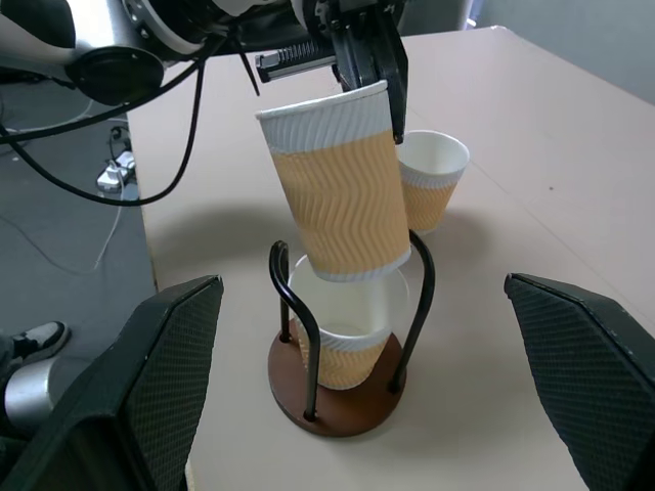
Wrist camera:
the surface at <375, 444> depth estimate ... 269mm
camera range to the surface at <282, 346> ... 308mm
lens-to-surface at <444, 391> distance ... 295mm
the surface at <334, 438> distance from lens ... 270mm
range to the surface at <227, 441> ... 266mm
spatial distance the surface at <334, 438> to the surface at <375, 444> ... 28mm
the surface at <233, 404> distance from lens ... 283mm
